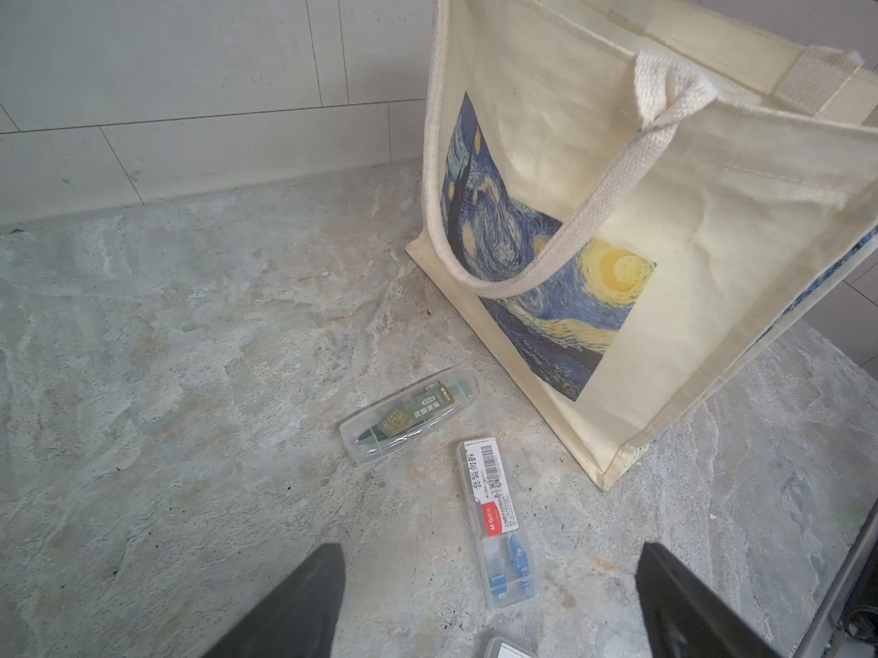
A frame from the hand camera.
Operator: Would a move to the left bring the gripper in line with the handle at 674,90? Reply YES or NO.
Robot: NO
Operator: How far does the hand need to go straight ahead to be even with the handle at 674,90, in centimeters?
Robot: The handle at 674,90 is 10.7 cm ahead.
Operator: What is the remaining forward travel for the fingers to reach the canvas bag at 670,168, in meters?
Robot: About 0.128 m along the axis.
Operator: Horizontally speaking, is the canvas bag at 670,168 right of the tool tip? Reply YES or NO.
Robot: YES
